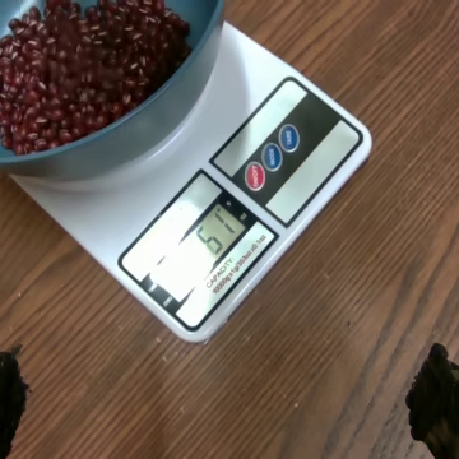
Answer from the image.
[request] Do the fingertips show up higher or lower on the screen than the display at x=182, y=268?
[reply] The fingertips are lower in the frame.
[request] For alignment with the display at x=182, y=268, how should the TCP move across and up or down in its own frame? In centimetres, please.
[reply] Aligning the claw with the display at x=182, y=268 in the gripper's own frame takes 2.2 cm left and 4.1 cm down.
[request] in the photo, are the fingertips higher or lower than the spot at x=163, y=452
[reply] In the photo, the fingertips appear higher than the spot at x=163, y=452.
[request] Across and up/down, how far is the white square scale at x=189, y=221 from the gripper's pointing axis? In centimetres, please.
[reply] In the gripper's own frame, pointing the fingers straight at the white square scale at x=189, y=221 calls for a shift of 1.9 cm left and 2.0 cm down.
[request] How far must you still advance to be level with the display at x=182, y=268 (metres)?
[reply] The gripper's remaining advance to be level with the display at x=182, y=268 is 0.115 m.
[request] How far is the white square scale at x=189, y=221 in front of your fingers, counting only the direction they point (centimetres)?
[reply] To be level with the white square scale at x=189, y=221, the gripper must still advance 13.0 cm.
